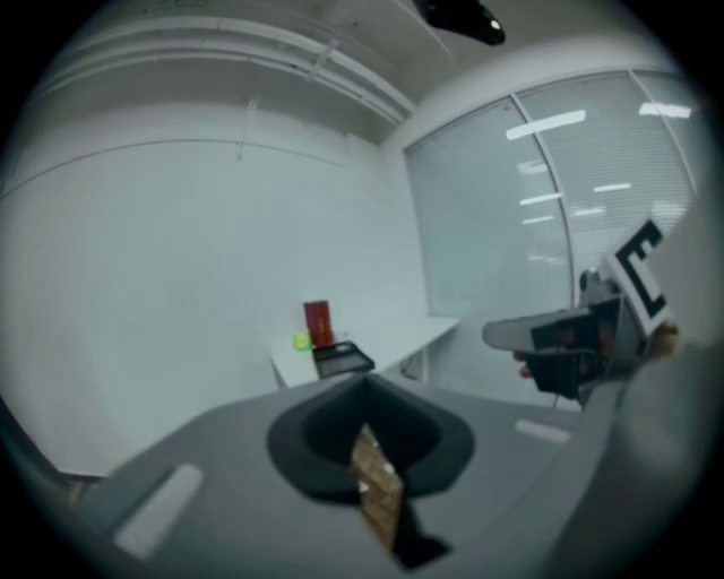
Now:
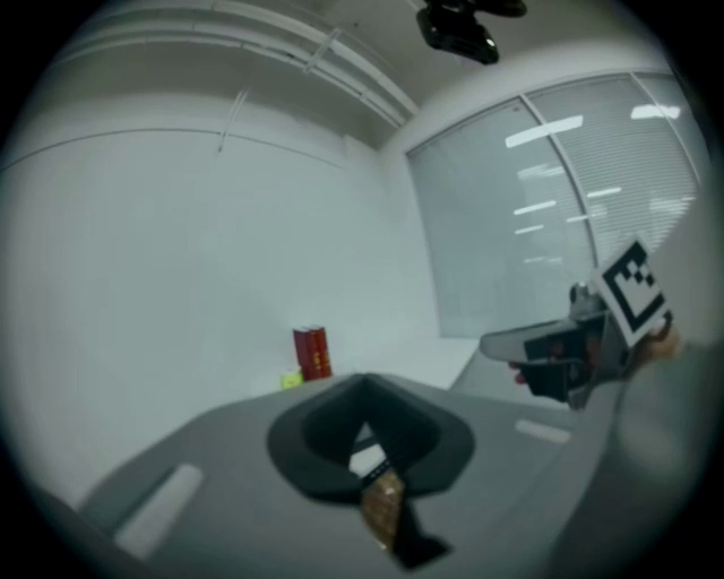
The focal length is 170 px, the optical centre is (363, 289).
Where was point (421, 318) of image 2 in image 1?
[413, 298]
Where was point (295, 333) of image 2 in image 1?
[305, 304]
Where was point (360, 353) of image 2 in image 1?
[358, 324]
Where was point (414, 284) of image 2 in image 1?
[408, 268]
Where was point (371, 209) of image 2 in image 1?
[371, 202]
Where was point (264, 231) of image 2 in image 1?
[281, 225]
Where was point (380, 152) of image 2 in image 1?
[381, 147]
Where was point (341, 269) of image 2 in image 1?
[343, 255]
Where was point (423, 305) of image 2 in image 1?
[415, 287]
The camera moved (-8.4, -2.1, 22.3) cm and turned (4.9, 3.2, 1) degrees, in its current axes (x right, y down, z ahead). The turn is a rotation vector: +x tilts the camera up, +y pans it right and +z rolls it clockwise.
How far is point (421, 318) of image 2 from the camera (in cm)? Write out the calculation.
Match in image 1: (413, 298)
Lens distortion: small
Corrected for the turn = (413, 298) rotated by (-4.9, -3.2, -1) degrees = (403, 312)
Parallax in x = 403 - 421 = -18 px
Pixels from centre = 403 - 363 = 40 px
Depth = (focal length * move right - pixels from centre * move ahead) / parallax = (170 * (-8.4) - 40 * 22.3) / (-18) = (-1428 - 892) / (-18) = -2320 / (-18) = 128.9 cm
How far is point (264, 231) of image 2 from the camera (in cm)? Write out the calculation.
Match in image 1: (281, 225)
Lens distortion: too large to triangulate
Depth by eye ~ 74.6 cm
